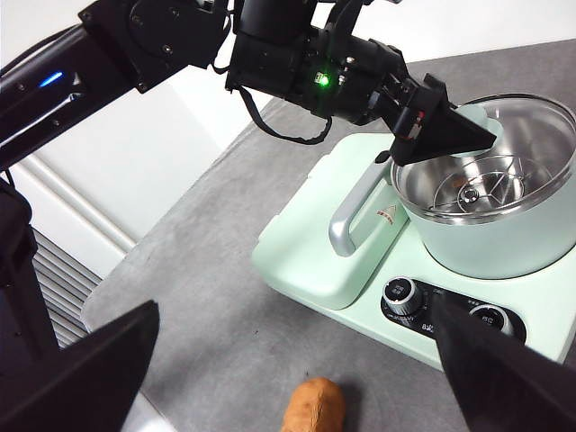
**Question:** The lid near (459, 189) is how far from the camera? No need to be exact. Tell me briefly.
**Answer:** Close to 15 in.

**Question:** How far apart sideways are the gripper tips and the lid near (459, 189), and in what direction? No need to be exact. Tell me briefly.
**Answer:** About 6 in right.

